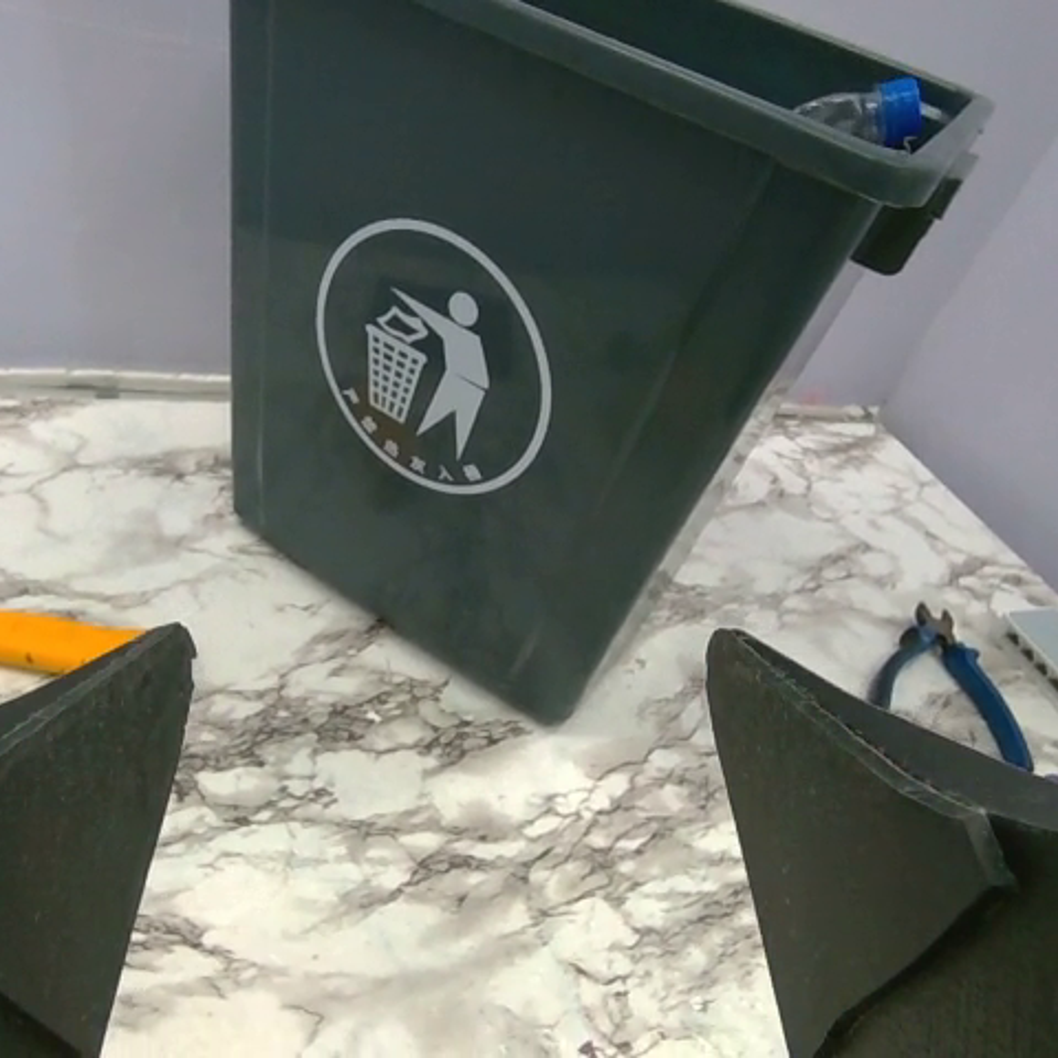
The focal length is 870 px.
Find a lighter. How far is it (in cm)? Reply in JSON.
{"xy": [29, 640], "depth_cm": 44.1}
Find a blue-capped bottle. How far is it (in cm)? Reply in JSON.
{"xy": [889, 106], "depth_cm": 43.9}
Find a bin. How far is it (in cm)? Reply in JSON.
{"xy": [657, 419], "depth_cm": 35.2}
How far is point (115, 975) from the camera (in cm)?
11.9
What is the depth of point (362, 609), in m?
0.539
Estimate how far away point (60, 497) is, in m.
0.546
